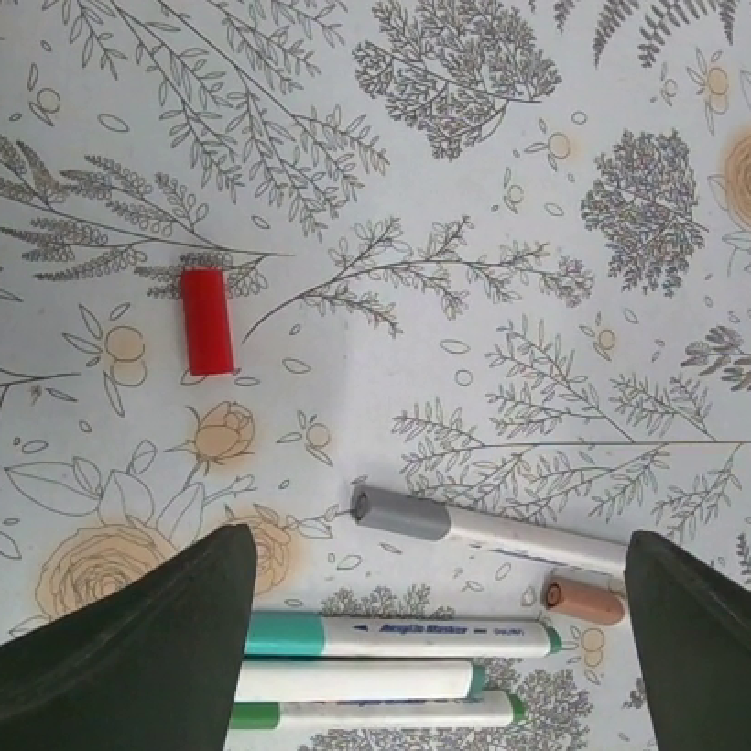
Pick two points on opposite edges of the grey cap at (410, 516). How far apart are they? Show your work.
True size ≈ 3.3 cm
Endpoints: (353, 503), (449, 525)
Size in the image = √((449 - 353)² + (525 - 503)²) = 98 px
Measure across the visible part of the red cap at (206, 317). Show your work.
True size ≈ 3.0 cm
Endpoints: (201, 270), (212, 374)
Size in the image = √((212 - 201)² + (374 - 270)²) = 105 px
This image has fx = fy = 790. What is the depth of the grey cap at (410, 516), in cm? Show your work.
Distance = focal length × true size / size in the image = 790 × 3.3 / 98 = 26.6 cm
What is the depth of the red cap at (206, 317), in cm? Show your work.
Distance = focal length × true size / size in the image = 790 × 3.0 / 105 = 22.6 cm
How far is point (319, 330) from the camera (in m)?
0.251
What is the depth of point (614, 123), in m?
0.291
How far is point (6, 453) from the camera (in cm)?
21.6
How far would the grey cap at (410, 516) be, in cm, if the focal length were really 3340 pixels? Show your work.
Distance = focal length × true size / size in the image = 3340 × 3.3 / 98 = 112.5 cm
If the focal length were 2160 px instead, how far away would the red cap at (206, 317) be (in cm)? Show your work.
Distance = focal length × true size / size in the image = 2160 × 3.0 / 105 = 61.7 cm
